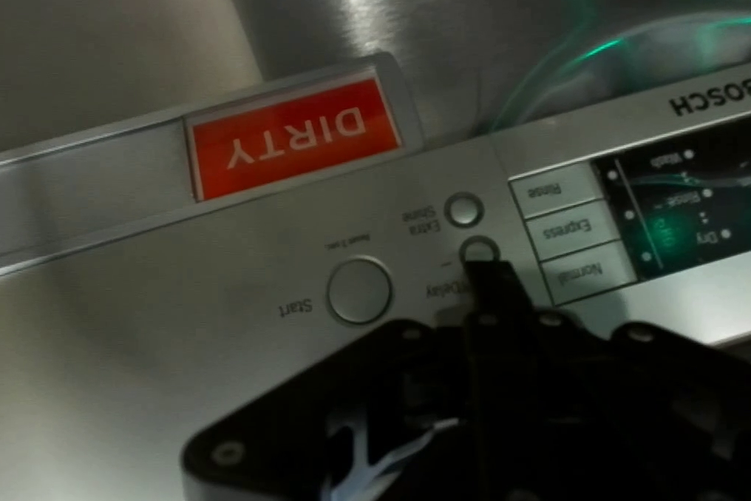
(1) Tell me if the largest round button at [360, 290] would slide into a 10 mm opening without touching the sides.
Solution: Nope
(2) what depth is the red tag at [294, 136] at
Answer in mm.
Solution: The depth of the red tag at [294, 136] is 208 mm.
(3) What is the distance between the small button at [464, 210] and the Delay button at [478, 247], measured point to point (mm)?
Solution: The distance from the small button at [464, 210] to the Delay button at [478, 247] is 14 mm.
